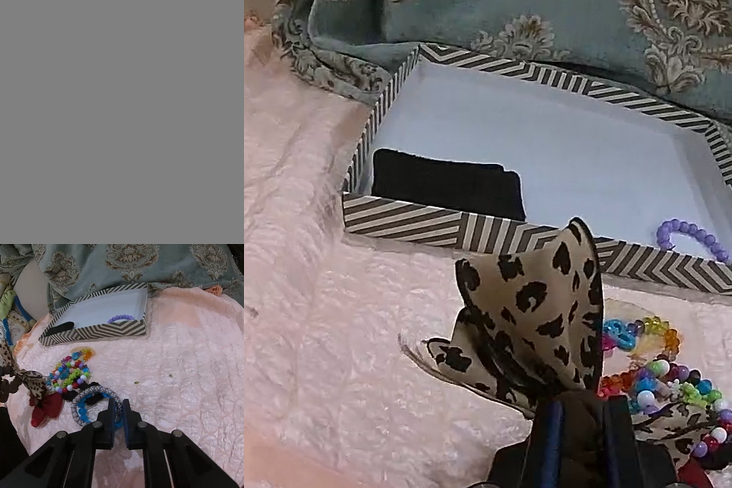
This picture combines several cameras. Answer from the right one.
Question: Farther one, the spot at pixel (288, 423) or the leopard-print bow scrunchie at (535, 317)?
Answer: The spot at pixel (288, 423)

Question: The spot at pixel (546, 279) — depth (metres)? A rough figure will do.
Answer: 0.11 metres

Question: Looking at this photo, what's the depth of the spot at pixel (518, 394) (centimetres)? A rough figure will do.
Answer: 12 centimetres

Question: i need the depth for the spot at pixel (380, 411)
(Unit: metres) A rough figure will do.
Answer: 0.20 metres

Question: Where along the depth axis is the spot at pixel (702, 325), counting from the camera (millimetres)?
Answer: 285 millimetres

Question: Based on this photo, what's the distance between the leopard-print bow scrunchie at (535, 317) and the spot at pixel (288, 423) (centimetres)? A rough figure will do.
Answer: 15 centimetres

